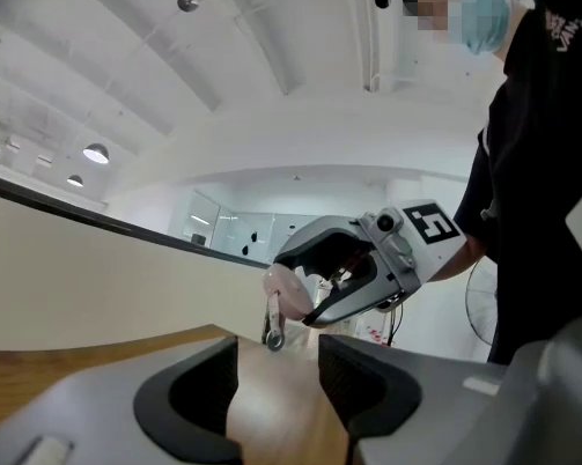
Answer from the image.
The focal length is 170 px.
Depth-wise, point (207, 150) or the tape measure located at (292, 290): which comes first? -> The tape measure located at (292, 290).
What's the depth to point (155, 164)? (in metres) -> About 3.131m.
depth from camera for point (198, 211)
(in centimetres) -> About 357.6cm.
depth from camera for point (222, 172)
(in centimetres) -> About 239.0cm.
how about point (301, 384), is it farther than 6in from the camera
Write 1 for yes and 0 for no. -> 1
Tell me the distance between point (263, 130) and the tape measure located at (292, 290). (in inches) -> About 107.4in.
